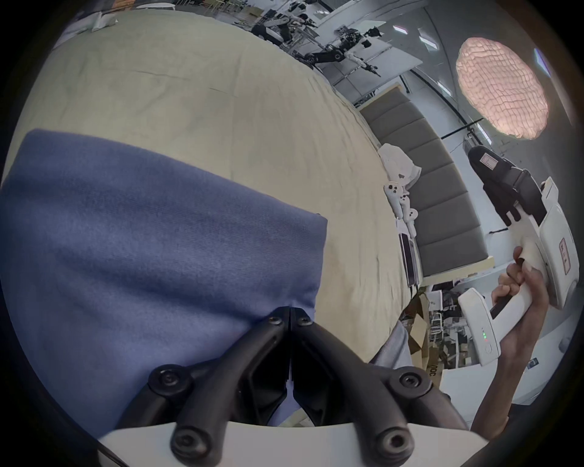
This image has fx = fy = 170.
Seen from the camera, the point at (416, 137) lies at a depth of 65.7 cm.
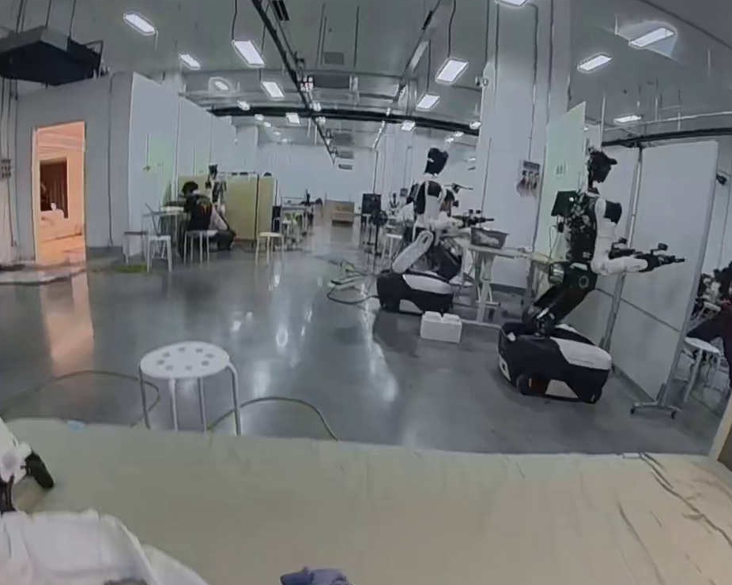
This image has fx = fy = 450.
Seen from the camera, the point at (55, 173) lies at a depth of 595.8 cm.
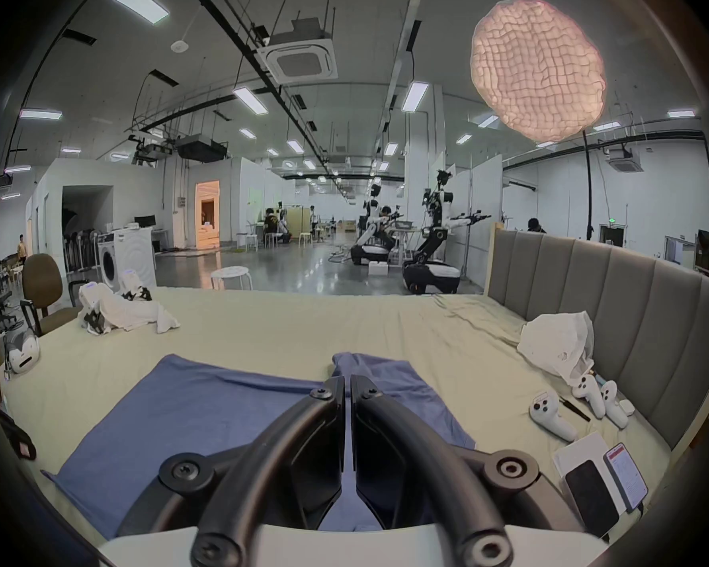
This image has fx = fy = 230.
Seen from the camera, the point at (528, 311) lies at a depth of 71.2 cm.
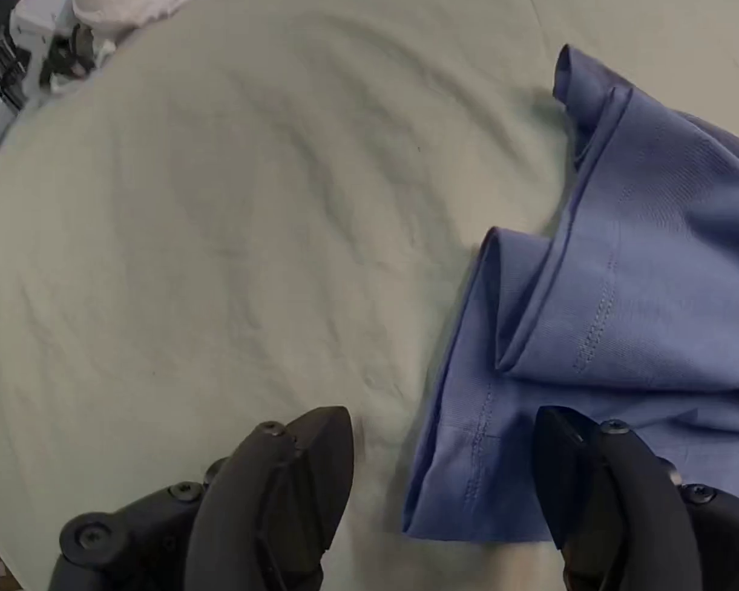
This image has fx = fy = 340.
Seen from the camera, the point at (491, 112) lies at a depth of 12.7 cm.
